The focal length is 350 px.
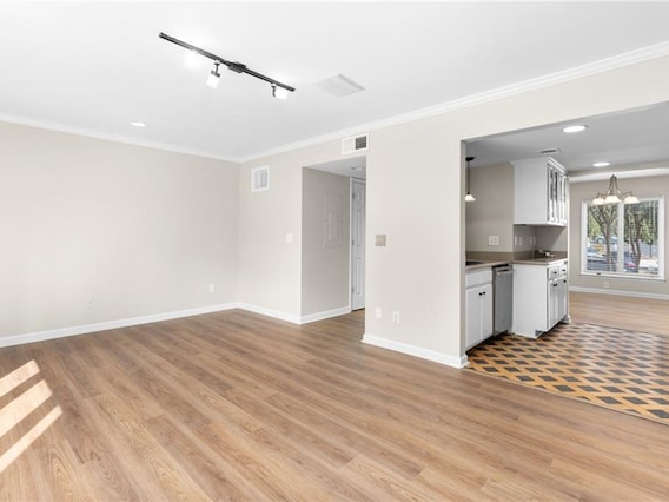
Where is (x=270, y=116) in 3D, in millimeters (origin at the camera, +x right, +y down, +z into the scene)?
(-721, -1499, 3850)

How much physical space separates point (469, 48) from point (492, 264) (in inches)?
102

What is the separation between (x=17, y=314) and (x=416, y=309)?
4567 millimetres

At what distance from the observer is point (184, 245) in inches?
210

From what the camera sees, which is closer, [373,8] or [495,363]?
[373,8]

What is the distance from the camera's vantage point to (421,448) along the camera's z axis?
214cm

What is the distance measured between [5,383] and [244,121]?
3.40m

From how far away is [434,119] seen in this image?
143 inches

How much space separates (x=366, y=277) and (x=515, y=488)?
263 cm

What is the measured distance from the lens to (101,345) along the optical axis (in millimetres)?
3892

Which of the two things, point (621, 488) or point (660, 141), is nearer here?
point (621, 488)

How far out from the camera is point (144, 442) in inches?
82.9

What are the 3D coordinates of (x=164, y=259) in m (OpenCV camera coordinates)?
(-2.56, 0.13, 5.11)

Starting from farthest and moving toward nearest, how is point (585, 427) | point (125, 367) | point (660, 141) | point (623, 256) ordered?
point (623, 256) → point (660, 141) → point (125, 367) → point (585, 427)

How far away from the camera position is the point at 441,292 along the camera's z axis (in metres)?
3.61

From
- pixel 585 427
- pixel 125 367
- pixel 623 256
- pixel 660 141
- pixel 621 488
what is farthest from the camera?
pixel 623 256

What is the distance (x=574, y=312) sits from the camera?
20.1ft

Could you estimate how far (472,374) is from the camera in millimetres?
3313

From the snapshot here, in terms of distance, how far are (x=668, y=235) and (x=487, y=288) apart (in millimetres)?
5827

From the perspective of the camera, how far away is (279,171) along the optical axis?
210 inches

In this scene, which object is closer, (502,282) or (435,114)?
(435,114)

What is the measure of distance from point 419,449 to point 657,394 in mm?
2272

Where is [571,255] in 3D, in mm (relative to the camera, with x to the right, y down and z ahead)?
(5544, 96, 8479)
